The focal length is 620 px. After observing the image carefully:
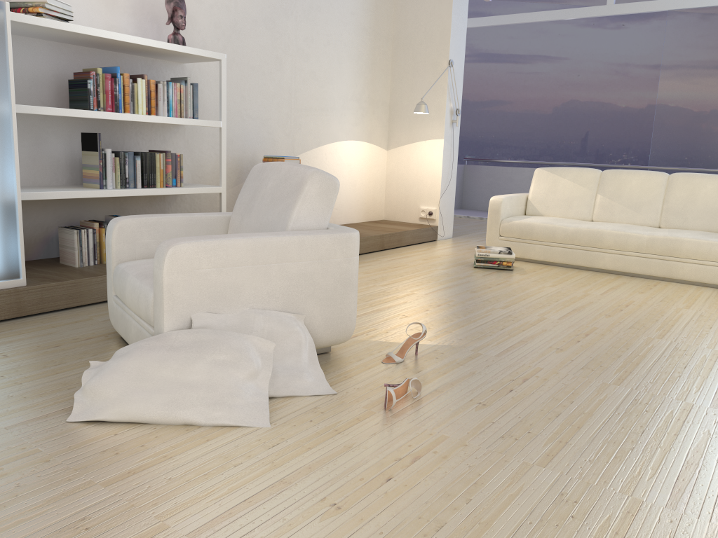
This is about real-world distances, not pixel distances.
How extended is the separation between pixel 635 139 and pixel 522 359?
11884 mm

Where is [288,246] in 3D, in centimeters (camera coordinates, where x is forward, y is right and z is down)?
(253, -29, -9)

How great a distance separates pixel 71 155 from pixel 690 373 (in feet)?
12.4

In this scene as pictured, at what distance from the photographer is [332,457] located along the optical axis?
1.90 metres

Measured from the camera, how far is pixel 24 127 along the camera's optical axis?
3.78 m

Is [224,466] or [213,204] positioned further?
[213,204]

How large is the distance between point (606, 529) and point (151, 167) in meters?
3.46

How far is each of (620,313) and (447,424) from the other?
2164 mm

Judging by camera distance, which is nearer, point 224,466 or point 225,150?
point 224,466

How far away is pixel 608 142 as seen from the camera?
43.1 ft

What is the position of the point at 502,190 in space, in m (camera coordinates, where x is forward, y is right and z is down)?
(10.16, 2.34, -1.28)

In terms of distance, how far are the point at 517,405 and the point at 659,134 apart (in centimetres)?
657

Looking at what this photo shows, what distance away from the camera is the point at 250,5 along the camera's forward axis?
16.7 ft

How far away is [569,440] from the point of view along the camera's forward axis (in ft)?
6.83

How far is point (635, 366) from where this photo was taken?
9.41 feet

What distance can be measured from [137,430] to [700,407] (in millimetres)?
2087

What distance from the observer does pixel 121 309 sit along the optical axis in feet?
9.27

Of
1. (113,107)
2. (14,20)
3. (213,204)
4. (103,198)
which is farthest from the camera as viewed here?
(213,204)

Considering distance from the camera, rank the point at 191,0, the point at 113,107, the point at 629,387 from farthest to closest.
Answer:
1. the point at 191,0
2. the point at 113,107
3. the point at 629,387

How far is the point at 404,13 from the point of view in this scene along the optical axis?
6.65m

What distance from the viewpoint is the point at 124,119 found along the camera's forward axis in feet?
12.5

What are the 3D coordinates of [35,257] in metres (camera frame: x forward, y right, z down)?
(3.95, -2.05, -0.07)

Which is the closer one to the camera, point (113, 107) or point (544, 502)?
point (544, 502)
